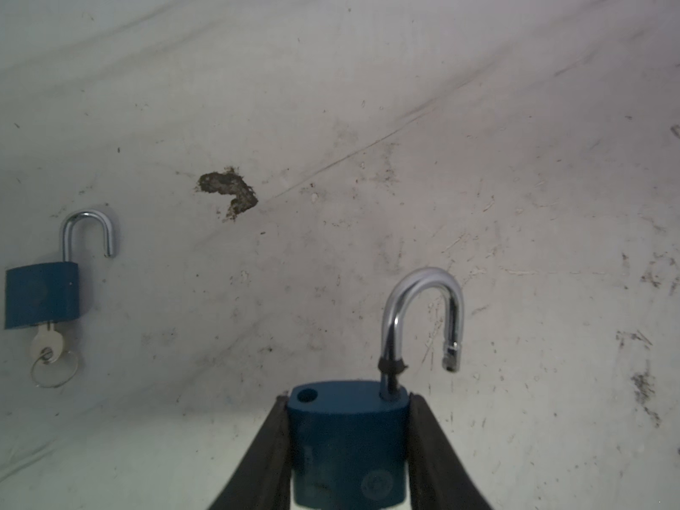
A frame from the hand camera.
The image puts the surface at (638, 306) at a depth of 16 centimeters.
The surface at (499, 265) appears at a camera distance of 16 centimeters.
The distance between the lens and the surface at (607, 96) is 19 centimeters.
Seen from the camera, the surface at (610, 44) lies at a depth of 20 centimeters.
